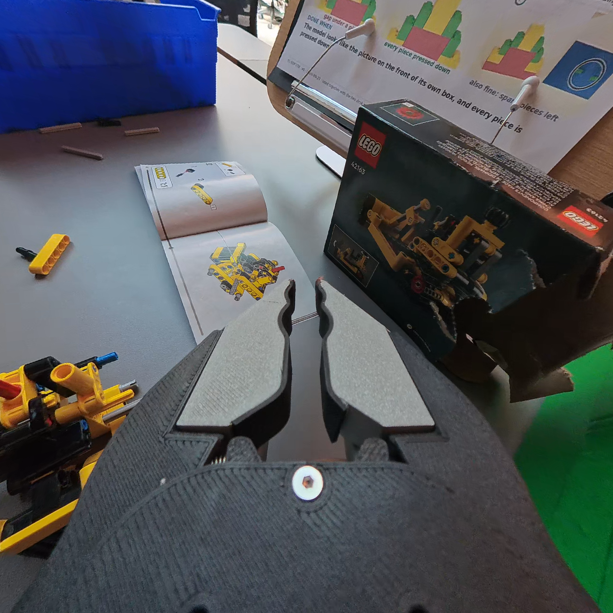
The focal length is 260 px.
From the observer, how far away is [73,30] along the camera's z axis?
0.251 m

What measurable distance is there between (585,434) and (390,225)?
0.514 feet

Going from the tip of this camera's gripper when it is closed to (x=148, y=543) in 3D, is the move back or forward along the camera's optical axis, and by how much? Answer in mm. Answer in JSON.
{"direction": "back", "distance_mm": 111}

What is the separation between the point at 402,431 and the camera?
6.4 cm

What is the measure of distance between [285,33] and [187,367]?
1.210 ft

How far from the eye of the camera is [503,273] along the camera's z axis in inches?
5.13

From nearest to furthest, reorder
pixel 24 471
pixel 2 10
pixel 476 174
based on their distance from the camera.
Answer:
pixel 24 471, pixel 476 174, pixel 2 10

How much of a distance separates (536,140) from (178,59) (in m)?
0.405

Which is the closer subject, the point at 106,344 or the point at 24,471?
the point at 24,471

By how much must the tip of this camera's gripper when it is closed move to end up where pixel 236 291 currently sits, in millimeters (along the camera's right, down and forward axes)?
(-55, 3, 50)

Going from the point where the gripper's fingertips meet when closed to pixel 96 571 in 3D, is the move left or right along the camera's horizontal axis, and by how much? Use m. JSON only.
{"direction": "left", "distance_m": 0.032}

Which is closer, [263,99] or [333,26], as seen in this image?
[333,26]

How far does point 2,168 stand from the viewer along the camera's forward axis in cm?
24.1

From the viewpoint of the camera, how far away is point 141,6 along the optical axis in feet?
0.887

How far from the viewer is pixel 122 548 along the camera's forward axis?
0.042 metres

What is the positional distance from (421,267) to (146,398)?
0.547 ft

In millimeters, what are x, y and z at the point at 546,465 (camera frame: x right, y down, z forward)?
(130, 87, 140)

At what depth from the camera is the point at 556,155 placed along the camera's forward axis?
18.1 centimetres

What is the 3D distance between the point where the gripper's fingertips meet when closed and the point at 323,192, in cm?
20.9

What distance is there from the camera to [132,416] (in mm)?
65

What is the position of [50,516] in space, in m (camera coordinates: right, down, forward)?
(-0.090, 0.074, 0.090)

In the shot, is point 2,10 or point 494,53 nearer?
point 494,53

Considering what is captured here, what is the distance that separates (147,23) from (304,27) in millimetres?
176

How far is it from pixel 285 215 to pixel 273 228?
0.036m

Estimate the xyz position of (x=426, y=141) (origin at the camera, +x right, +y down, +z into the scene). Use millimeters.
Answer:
(64, -87, 137)

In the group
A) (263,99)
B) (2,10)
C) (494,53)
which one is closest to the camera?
(494,53)

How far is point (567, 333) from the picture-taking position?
133 millimetres
